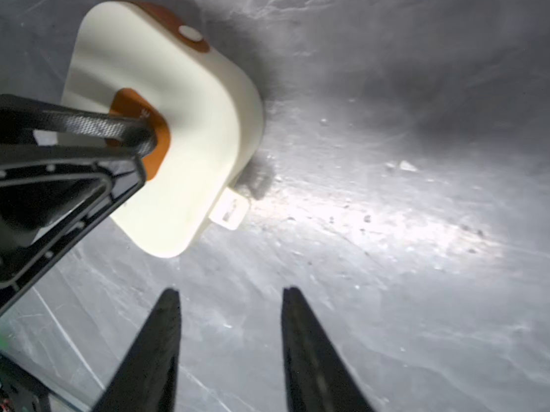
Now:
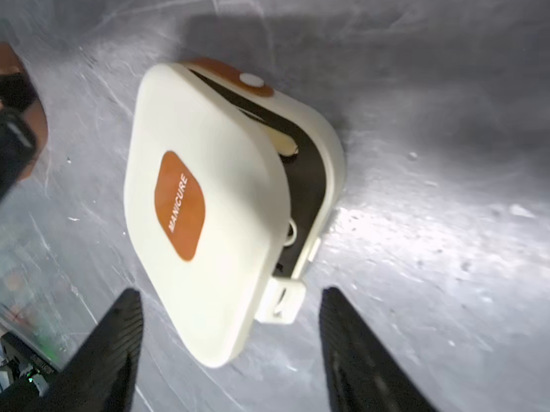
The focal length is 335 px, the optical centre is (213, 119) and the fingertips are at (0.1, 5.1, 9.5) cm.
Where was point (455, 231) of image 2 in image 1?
[358, 187]
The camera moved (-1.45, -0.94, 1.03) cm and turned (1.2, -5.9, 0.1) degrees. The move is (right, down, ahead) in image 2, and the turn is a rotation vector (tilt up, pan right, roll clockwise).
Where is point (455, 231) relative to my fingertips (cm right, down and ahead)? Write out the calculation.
Same point in image 1: (358, 187)
Lens distortion: small
Without the rotation = (358, 187) rotated by (-1.2, 5.9, -0.1) degrees = (402, 198)
Shift in x = 402 − 455 = -53 px
Pixels from centre = 402 − 213 = 189 px
Depth = (focal length × move right − pixels from centre × move ahead) ÷ shift = (335 × (-1.45) − 189 × 1.03) ÷ (-53) = (-485.75 − 194.67) ÷ (-53) = -680.42 ÷ (-53) = 12.8 cm
Right of the camera ≈ 9.3 cm
Down from the camera ≈ 4.0 cm
From the fingertips = (right, down, depth) − fingertips = (9.3, 4.0, 12.8) − (0.1, 5.1, 9.5) = (9.2, -1.1, 3.3) cm
If I closed now, would that point be between the fingertips? no
